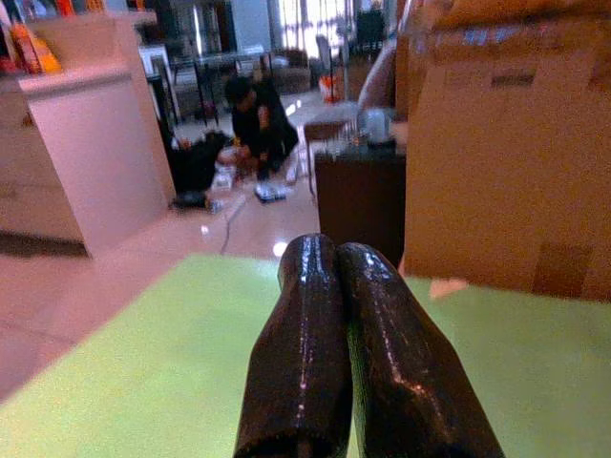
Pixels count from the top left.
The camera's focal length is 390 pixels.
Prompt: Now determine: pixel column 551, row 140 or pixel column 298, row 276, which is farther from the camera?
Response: pixel column 551, row 140

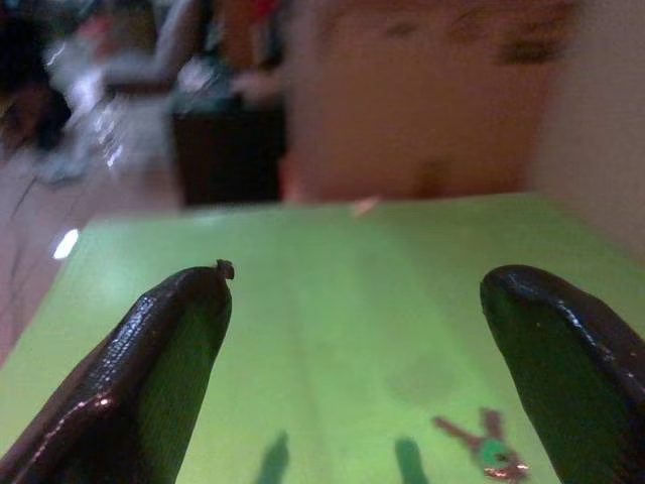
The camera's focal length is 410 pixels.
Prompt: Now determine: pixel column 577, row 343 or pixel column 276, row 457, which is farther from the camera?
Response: pixel column 276, row 457

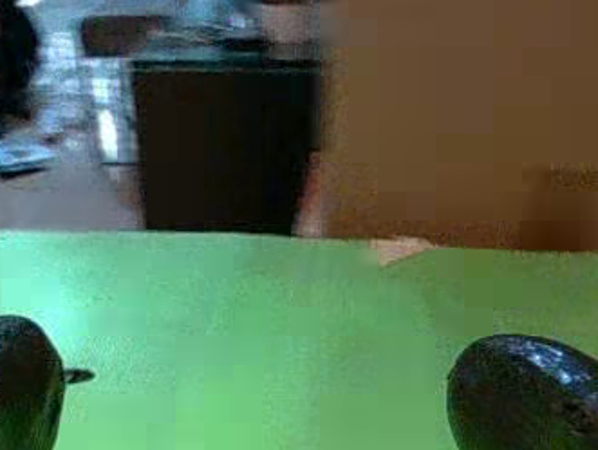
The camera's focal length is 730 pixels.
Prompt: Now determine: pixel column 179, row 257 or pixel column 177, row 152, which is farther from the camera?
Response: pixel column 177, row 152

